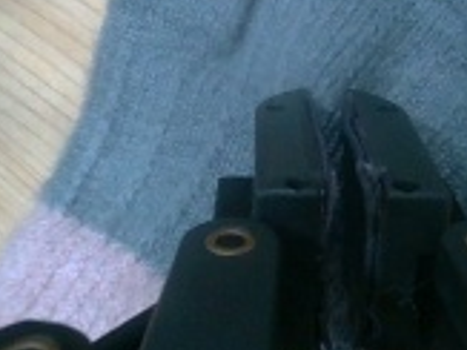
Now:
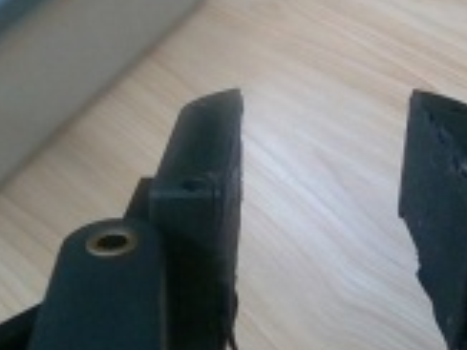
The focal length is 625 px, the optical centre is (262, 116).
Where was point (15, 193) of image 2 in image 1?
out of view
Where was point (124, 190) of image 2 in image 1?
out of view
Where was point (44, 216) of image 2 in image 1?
out of view
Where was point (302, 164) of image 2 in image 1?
out of view
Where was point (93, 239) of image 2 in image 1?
on the gripper
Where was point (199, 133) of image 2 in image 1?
on the gripper
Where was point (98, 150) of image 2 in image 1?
out of view
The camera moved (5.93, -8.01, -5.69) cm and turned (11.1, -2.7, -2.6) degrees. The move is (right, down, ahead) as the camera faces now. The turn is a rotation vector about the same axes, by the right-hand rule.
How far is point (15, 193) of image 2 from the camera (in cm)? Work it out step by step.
Same point in image 1: out of view, so can't triangulate
Estimated depth ≈ 29.3 cm
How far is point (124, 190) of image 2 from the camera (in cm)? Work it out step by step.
Same point in image 1: out of view, so can't triangulate
Estimated depth ≈ 28.5 cm
